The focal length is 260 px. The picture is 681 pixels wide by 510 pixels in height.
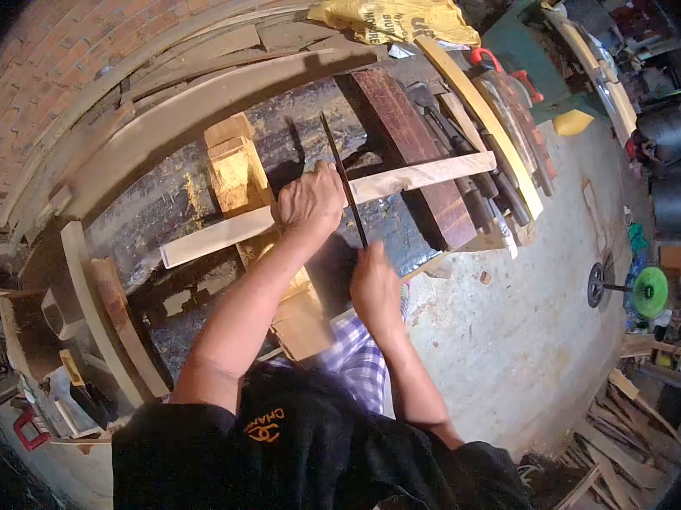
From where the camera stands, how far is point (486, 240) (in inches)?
26.43

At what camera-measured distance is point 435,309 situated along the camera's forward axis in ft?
3.871

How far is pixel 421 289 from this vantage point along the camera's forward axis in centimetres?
115.7

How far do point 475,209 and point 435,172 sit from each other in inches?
4.65

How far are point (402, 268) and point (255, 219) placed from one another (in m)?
0.254

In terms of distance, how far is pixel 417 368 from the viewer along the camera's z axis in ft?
1.080

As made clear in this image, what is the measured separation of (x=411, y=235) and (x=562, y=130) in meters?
2.093

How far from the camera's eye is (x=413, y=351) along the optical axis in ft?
1.105

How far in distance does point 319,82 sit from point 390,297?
39.4cm

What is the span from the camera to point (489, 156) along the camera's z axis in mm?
402

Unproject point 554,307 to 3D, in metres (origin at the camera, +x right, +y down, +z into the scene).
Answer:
(1.452, 0.353, 1.315)

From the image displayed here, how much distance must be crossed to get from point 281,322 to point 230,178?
0.767 ft

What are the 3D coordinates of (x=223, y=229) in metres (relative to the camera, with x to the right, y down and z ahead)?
(-0.164, -0.036, 0.341)

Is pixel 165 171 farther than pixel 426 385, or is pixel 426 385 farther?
pixel 165 171

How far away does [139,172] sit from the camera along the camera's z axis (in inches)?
25.98

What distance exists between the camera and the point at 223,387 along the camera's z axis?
213 millimetres

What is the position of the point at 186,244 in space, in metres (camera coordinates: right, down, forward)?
(-0.226, -0.015, 0.337)

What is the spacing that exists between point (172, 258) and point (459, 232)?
46.9 centimetres

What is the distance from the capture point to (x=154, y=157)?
0.649 meters

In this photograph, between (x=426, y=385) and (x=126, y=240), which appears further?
(x=126, y=240)
